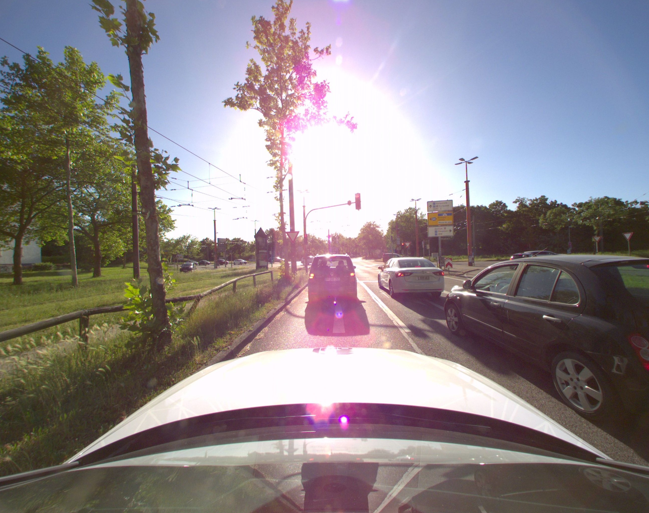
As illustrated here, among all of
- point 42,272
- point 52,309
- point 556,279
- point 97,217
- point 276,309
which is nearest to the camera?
point 556,279

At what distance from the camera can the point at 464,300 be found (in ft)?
14.2

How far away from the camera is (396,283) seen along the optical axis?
8.41 m

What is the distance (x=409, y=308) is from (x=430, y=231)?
56.5 feet

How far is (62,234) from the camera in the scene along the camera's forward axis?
30.1 metres

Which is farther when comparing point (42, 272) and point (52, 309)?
point (42, 272)

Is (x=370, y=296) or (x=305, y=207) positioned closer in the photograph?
(x=370, y=296)

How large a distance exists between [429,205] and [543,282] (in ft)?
67.9

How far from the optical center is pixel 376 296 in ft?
30.0

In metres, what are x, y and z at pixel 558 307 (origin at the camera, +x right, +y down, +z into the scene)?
(2.48, 0.53, 2.54)

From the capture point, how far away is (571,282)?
2537mm

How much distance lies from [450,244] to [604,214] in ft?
128

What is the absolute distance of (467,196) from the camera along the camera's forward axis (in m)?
28.7

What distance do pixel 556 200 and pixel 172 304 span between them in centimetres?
7835

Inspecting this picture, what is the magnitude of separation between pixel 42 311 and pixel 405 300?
10952 mm

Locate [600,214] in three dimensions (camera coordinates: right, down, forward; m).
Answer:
(36.08, -5.44, 31.09)

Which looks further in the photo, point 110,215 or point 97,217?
point 97,217

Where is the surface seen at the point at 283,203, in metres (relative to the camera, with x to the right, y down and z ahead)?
(-2.11, -2.70, 12.54)

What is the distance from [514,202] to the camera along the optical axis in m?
62.9

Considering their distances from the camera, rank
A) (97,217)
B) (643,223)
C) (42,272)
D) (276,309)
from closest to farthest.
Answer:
1. (276,309)
2. (97,217)
3. (42,272)
4. (643,223)

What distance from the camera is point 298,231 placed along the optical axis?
14.7m

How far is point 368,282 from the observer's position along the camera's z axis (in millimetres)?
13857

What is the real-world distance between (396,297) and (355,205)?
376 inches
